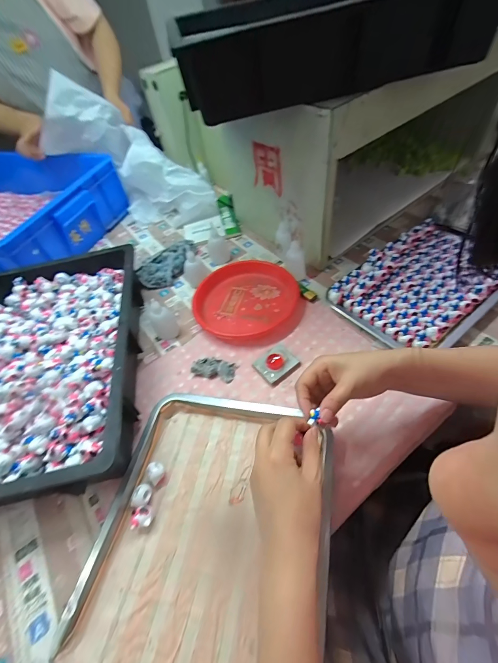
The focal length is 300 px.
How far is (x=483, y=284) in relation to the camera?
19.12 inches

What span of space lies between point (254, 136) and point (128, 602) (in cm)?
67.6

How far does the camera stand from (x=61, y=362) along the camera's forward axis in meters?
0.473

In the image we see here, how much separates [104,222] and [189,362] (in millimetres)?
519

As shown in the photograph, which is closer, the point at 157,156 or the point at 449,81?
the point at 449,81

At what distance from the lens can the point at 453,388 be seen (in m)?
0.341

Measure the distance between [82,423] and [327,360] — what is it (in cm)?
33.7

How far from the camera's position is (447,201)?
622 millimetres

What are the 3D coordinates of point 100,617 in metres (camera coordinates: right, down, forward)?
(-0.158, 0.303, 0.315)

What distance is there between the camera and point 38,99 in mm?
841

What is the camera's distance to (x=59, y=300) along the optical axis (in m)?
0.570

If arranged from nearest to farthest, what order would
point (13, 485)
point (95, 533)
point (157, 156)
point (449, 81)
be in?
1. point (13, 485)
2. point (95, 533)
3. point (449, 81)
4. point (157, 156)

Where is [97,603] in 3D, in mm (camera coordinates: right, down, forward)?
(-164, 296, 322)

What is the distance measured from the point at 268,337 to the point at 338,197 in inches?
17.72

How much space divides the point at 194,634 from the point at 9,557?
0.811ft

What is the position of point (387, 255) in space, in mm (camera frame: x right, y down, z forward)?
(247, -136, 530)

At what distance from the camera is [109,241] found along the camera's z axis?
78.0 centimetres

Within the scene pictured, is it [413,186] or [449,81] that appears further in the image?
[413,186]

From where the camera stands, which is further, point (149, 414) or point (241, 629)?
point (149, 414)

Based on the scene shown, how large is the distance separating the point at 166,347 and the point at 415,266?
47.2 centimetres

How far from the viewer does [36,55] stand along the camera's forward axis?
2.612 ft

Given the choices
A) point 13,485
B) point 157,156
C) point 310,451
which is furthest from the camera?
point 157,156

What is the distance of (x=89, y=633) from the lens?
0.305m
